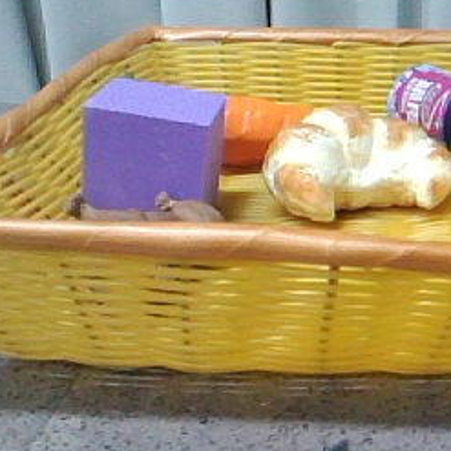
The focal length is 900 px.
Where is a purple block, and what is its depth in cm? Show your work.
Location: (154, 141)
Edges: (84, 144), (223, 144)
Span in pixels = 223 - 84 = 139 px
True span ~ 6.5 cm
Depth = focal length * true span / span in pixels = 900 * 6.5 / 139 = 42.1 cm
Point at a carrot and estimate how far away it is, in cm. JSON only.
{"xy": [254, 121], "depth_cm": 51.9}
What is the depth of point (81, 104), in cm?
51.1
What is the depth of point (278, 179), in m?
0.447
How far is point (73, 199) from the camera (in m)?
0.449
